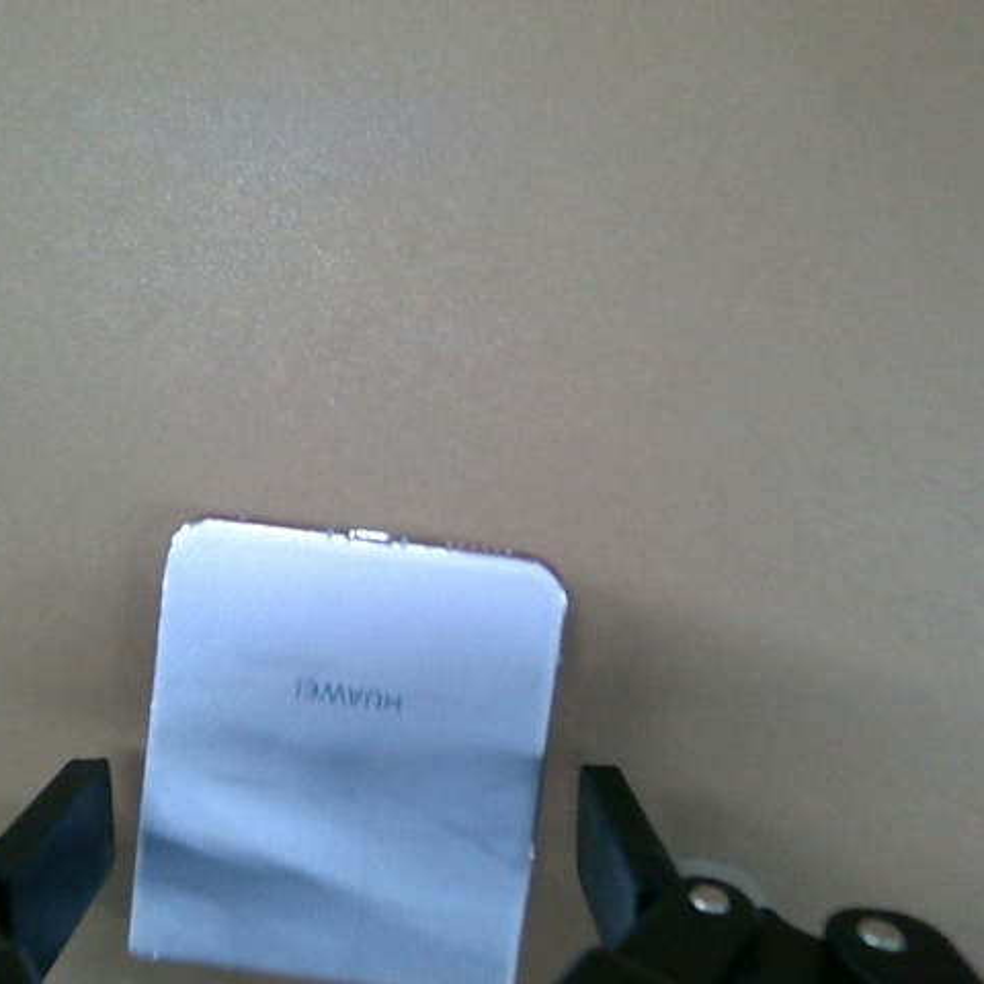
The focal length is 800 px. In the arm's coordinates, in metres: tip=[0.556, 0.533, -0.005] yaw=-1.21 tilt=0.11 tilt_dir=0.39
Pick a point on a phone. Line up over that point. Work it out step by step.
Phone: pixel (349, 739)
Going straight down, the gripper lands at: (352, 783)
Gap right in the picture ≈ 0.001 m
Gap up in the picture ≈ 0.016 m
Picture right, in the arm's axes = (cos(yaw), sin(yaw)) = (cos(-1.21), sin(-1.21)) = (0.353, -0.936)
Picture up, in the arm's axes = (-sin(yaw), cos(yaw)) = (0.936, 0.353)
Move = gap right * picture right + gap up * picture up = 0.001 * (0.353, -0.936) + 0.016 * (0.936, 0.353) = (0.015, 0.005) m
New position = tip + move = (0.556, 0.533) + (0.015, 0.005) = (0.571, 0.538) m
Length of the move = sqrt(0.015^2 + 0.005^2) = 0.016 m
Lined up before the move (within 0.02 m)? 0.016 < 0.02, so yes
